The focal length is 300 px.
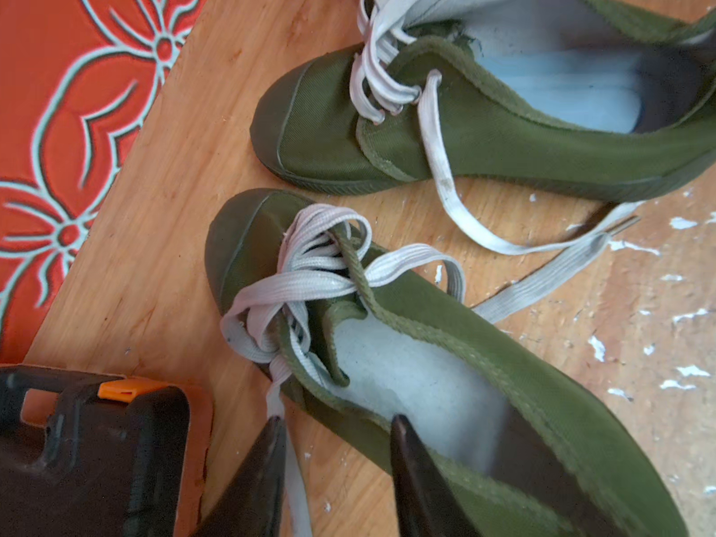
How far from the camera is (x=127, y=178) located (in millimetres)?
302

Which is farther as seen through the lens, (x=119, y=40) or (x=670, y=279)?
(x=119, y=40)

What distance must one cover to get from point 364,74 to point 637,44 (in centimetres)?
12.5

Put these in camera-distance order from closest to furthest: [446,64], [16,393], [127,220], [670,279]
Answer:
[446,64] < [670,279] < [16,393] < [127,220]

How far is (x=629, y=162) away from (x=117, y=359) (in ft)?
1.204

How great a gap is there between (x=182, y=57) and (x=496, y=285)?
15.33 inches

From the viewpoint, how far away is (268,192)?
200mm

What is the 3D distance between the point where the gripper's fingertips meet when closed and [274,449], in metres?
0.021

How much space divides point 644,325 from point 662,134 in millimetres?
83

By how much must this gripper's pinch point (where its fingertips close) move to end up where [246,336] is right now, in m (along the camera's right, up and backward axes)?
(-0.045, 0.019, -0.040)

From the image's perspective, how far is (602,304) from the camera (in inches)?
6.52

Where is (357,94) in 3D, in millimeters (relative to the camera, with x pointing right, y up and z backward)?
(-1, 85, -156)

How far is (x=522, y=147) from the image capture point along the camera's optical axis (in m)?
0.140

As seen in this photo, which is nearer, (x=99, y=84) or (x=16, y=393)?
(x=16, y=393)

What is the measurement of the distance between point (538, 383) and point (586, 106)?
0.458 ft

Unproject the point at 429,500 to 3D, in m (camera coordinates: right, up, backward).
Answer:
(0.015, -0.046, -0.067)

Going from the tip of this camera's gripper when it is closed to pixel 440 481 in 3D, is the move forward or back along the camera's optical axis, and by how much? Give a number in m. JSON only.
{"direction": "back", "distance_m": 0.025}

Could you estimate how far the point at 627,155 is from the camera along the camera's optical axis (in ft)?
0.438

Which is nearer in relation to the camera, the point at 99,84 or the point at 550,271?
the point at 550,271

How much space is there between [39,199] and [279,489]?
15.04 inches

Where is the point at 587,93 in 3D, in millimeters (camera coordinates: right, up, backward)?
(120, 86, -165)

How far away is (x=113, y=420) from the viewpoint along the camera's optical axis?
0.169 meters

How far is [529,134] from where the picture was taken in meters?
0.136

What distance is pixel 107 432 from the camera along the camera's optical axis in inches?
6.62

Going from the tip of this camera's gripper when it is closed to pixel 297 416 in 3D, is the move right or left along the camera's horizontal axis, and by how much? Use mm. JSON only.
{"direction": "left", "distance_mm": 33}

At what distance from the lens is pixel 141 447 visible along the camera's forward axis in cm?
16.3

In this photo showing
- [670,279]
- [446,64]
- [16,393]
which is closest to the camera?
[446,64]
